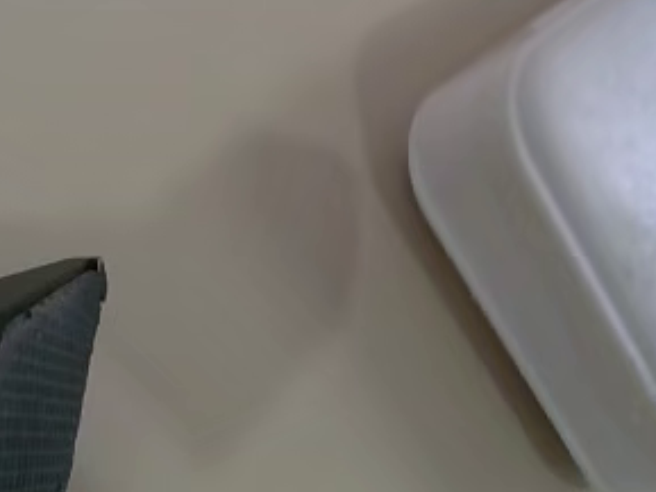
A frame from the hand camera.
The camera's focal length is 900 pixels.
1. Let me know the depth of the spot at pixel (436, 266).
15.9cm
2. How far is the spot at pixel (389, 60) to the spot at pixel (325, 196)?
3.3cm
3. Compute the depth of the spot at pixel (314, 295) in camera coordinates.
14.2cm
